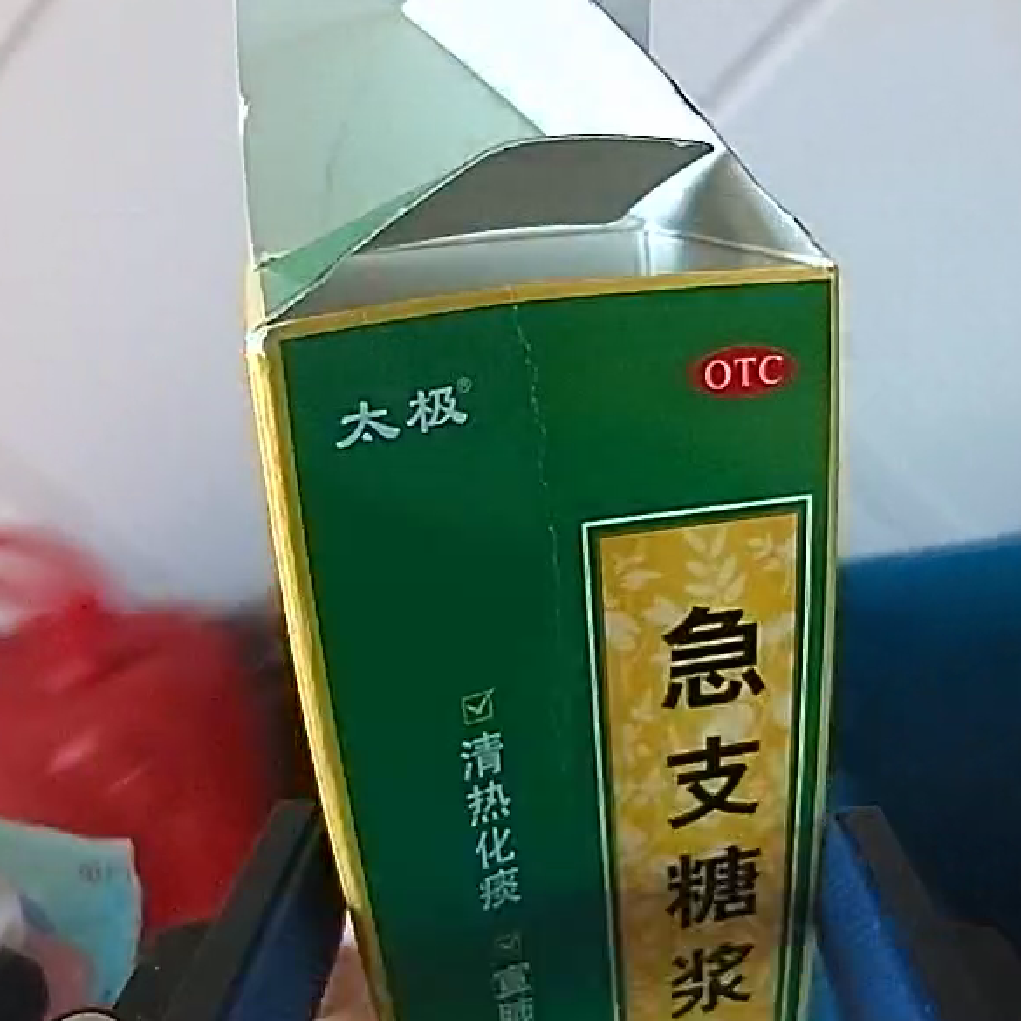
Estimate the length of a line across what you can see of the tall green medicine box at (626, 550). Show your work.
Real size ≈ 5.1 cm
Edge pixels: (282, 596), (840, 523)
Size in the image = √((840 − 282)² + (596 − 523)²) = 563 px
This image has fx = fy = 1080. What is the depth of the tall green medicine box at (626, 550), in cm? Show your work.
Distance = focal length × real size / size in the image = 1080 × 5.1 / 563 = 9.8 cm
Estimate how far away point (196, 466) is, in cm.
76.5
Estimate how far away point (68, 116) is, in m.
0.665
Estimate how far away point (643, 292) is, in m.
0.090
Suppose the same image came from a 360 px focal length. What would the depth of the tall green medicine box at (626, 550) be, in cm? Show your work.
Distance = focal length × real size / size in the image = 360 × 5.1 / 563 = 3.3 cm
